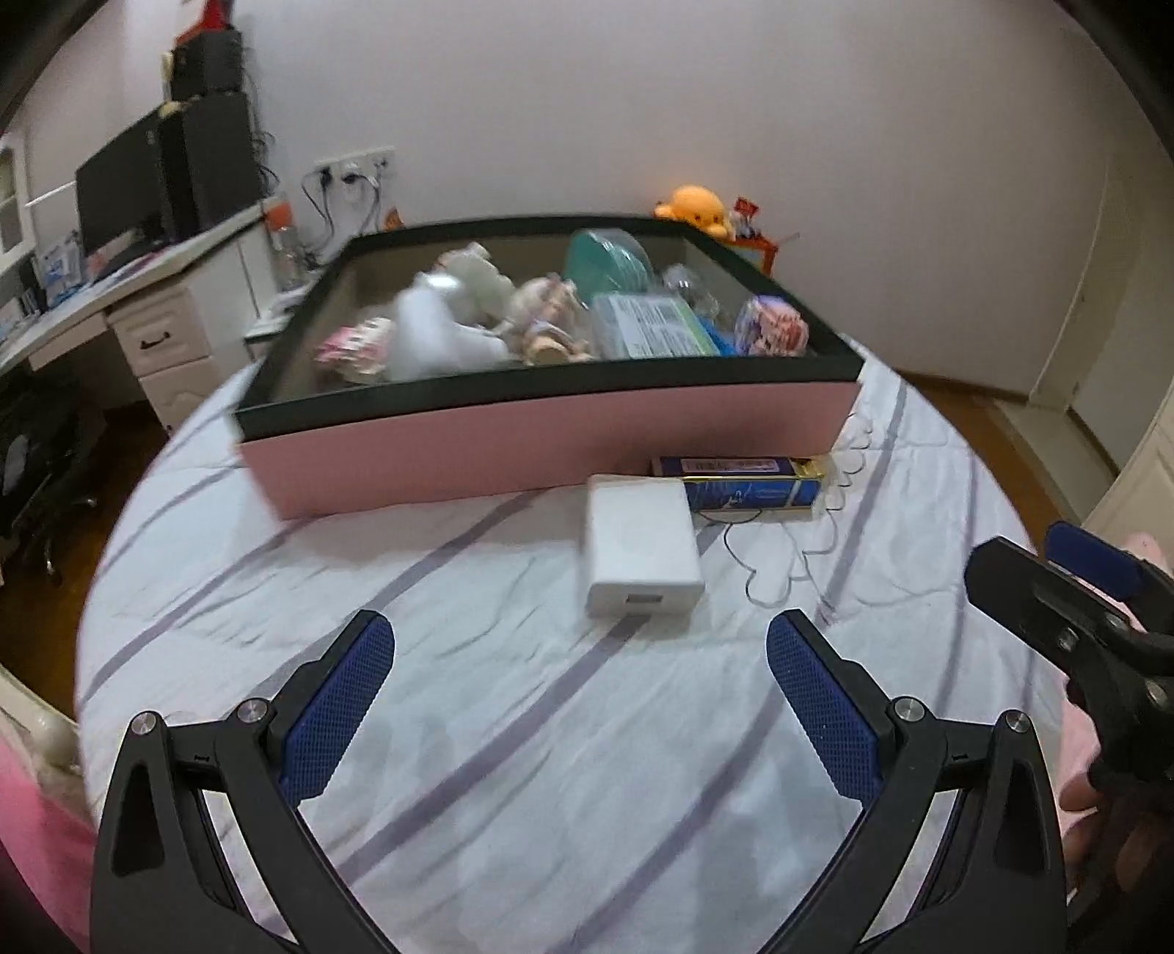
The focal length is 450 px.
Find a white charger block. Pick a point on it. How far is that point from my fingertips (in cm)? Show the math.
Where the fingertips would meet: pixel (575, 600), depth ≈ 13.1 cm
White charger block: pixel (642, 544), depth ≈ 15.4 cm
Ahead = object depth - fingertip depth = 15.4 - 13.1 = 2.3 cm
Right of the fingertips ≈ 2.3 cm
Down from the fingertips ≈ -1.3 cm
Straight-line distance = sqrt(ahead^2 + right^2 + down^2) = sqrt(2.3^2 + 2.3^2 + (-1.3)^2) = 3.5 cm
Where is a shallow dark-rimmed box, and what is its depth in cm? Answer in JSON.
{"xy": [344, 448], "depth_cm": 15.7}
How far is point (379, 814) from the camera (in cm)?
9.8
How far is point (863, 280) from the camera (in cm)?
133.7
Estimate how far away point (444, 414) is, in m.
0.157
